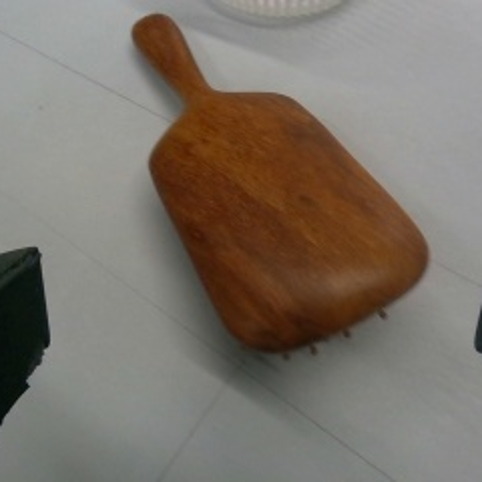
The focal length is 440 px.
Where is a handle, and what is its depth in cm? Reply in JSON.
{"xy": [157, 35], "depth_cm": 26.4}
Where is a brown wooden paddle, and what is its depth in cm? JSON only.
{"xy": [304, 244], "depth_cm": 16.0}
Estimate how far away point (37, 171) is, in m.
0.26
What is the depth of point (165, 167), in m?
0.20
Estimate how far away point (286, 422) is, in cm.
18.7
